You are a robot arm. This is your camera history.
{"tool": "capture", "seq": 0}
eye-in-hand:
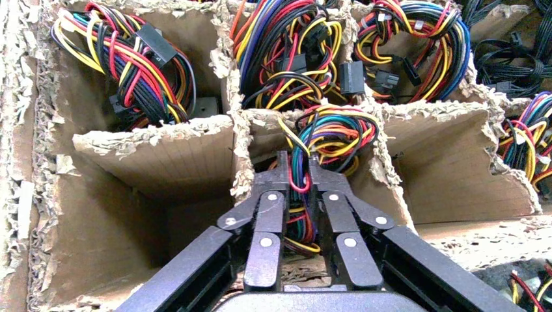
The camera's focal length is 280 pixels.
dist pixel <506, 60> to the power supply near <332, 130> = 19.4 cm
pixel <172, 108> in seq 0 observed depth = 17.8 cm
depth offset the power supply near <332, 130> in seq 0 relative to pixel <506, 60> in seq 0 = -7.6 cm
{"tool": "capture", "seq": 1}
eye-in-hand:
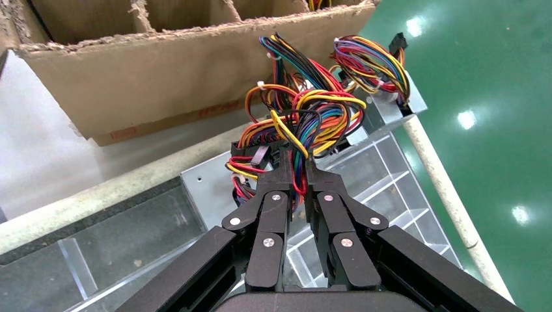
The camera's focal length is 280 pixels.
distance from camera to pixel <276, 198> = 11.3 cm
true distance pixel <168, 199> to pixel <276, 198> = 31.4 cm
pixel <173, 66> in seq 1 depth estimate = 28.5 cm
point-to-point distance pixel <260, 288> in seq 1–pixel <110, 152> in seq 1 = 45.7 cm
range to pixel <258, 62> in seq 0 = 16.6 cm
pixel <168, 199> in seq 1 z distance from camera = 38.7 cm
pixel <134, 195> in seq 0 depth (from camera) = 23.8 cm
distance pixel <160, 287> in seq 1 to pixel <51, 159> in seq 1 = 45.9 cm
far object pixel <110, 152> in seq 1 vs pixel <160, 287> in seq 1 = pixel <110, 152> in seq 1
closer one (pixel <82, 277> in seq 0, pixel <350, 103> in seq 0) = pixel <82, 277> in seq 0
